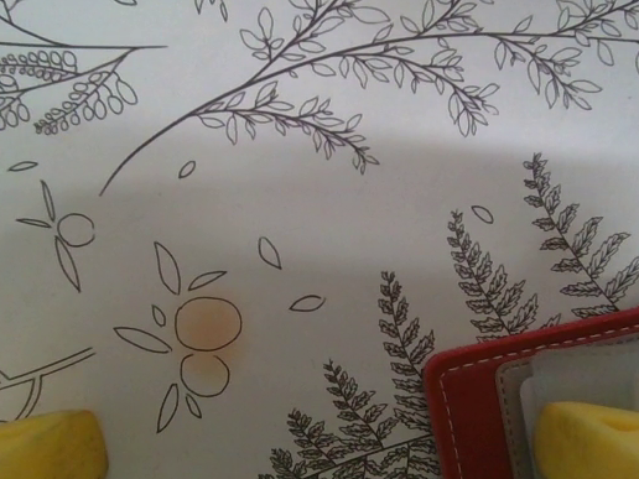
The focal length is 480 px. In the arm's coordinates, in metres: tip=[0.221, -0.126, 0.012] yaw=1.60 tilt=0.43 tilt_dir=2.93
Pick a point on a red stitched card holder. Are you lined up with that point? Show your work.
Red stitched card holder: pixel (465, 392)
Where the gripper would land: (332, 417)
Error right in the picture ~ 0.027 m
Error up in the picture ~ 0.004 m
Picture right, in the arm's axes = (cos(yaw), sin(yaw)) = (cos(1.60), sin(1.60)) = (-0.029, 1.000)
Picture up, in the arm's axes = (-sin(yaw), cos(yaw)) = (-1.000, -0.029)
Move = error right * picture right + error up * picture up = 0.027 * (-0.029, 1.000) + 0.004 * (-1.000, -0.029) = (-0.005, 0.027) m
New position = tip + move = (0.221, -0.126) + (-0.005, 0.027) = (0.216, -0.099) m
Distance to move = sqrt((-0.005)**2 + 0.027**2) = 0.027 m
Lined up (within 0.02 m)? 0.027 >= 0.02, so no
